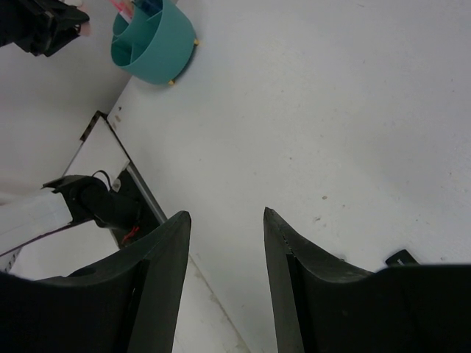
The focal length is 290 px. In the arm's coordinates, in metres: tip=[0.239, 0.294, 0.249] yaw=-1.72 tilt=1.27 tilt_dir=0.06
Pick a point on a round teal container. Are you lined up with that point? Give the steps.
Round teal container: at (152, 47)
Going straight down, the gripper lands at: (347, 248)
Offset right in the image: about -0.239 m
Offset up in the image: about 0.329 m
Image right, in the arm's axes = (cos(yaw), sin(yaw)) = (cos(-1.72), sin(-1.72)) = (-0.149, -0.989)
Image up, in the arm's axes = (-sin(yaw), cos(yaw)) = (0.989, -0.149)
Move = offset right * image right + offset up * image up = -0.239 * (-0.149, -0.989) + 0.329 * (0.989, -0.149) = (0.361, 0.187) m
New position = tip + move = (0.239, 0.294) + (0.361, 0.187) = (0.600, 0.481) m
Distance to move = sqrt(0.361^2 + 0.187^2) = 0.407 m
Lined up (within 0.02 m)? 0.407 >= 0.02, so no
